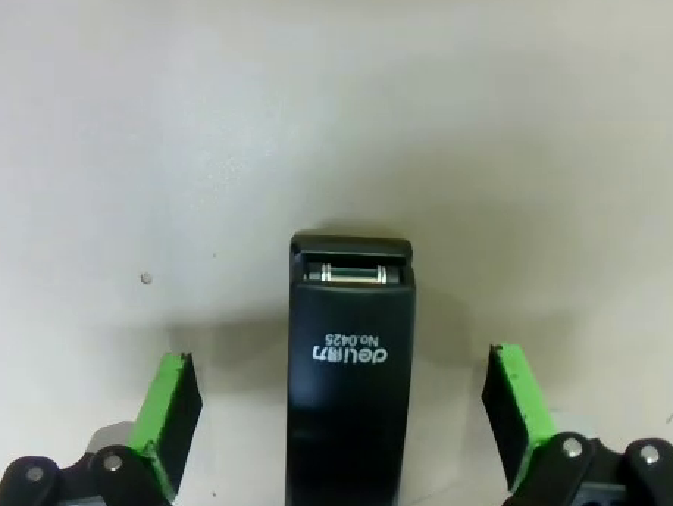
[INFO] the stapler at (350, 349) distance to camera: 11 centimetres.
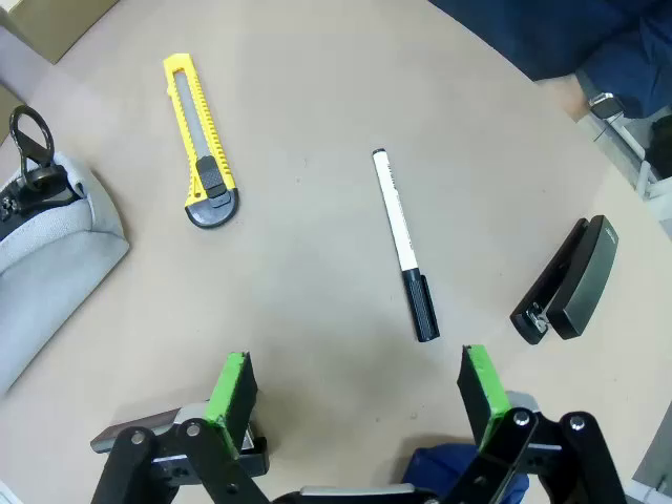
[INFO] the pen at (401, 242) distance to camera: 26 centimetres.
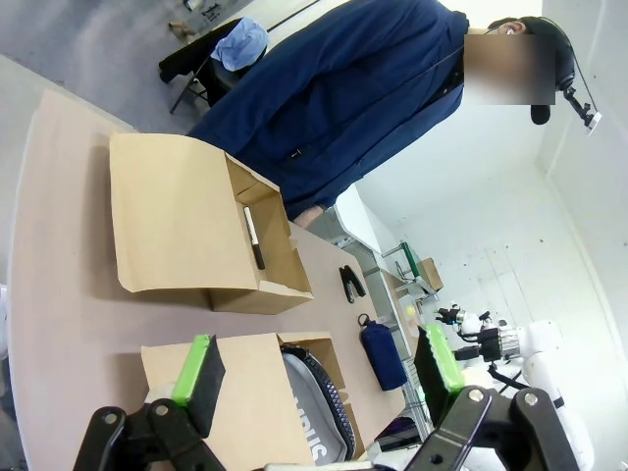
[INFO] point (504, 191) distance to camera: 334 centimetres.
